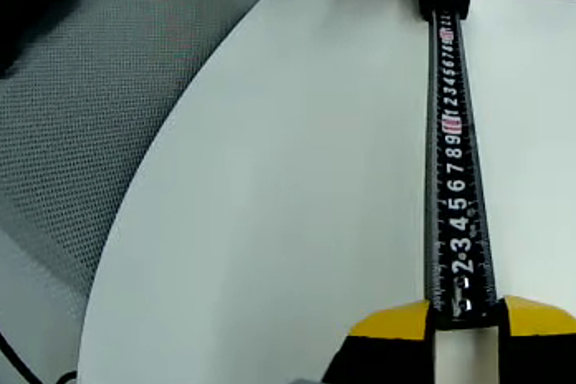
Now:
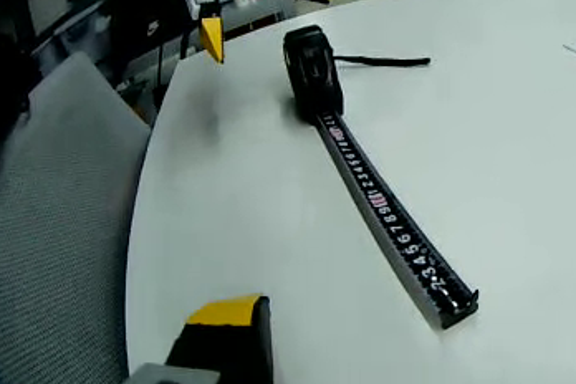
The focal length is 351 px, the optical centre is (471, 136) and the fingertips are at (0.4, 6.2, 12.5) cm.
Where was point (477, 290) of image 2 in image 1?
[504, 299]
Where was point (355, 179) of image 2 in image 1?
[438, 91]
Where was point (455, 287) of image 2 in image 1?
[481, 282]
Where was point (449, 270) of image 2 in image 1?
[486, 254]
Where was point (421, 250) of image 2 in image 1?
[467, 210]
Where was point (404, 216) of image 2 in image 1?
[472, 157]
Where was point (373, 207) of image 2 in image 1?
[440, 131]
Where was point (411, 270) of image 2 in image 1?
[439, 232]
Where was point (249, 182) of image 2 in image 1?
[329, 63]
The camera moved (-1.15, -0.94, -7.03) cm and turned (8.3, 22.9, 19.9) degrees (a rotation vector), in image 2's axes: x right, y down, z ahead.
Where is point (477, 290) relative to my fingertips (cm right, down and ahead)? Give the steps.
In image 1: (504, 299)
Lens distortion: large, but it has little effect on this depth
Corrected for the turn = (504, 299) rotated by (-8.3, -22.9, -19.9) degrees = (430, 369)
Shift in y = 369 − 290 = 79 px
Pixels from centre = 369 − 136 = 233 px
Depth = (focal length × move down − pixels from centre × move ahead) / shift = (351 × (-0.94) − 233 × (-7.03)) / 79 = (-329.94 − (-1637.99)) / 79 = 1308.05 / 79 = 16.6 cm
Right of the camera ≈ 0.3 cm
Down from the camera ≈ 7.8 cm
Offset = (right, down, depth) − fingertips = (0.3, 7.8, 16.6) − (0.4, 6.2, 12.5) = (-0.1, 1.6, 4.1) cm
Between the fingers? no
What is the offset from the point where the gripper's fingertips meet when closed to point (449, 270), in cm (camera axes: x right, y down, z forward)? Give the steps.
In image 1: (486, 254)
Lens distortion: too large to triangulate
Depth ≈ 18.7 cm
Right of the camera ≈ -1.2 cm
Down from the camera ≈ 7.6 cm
Offset = (right, down, depth) − fingertips = (-1.2, 7.6, 18.7) − (0.4, 6.2, 12.5) = (-1.6, 1.4, 6.2) cm
Between the fingers? no
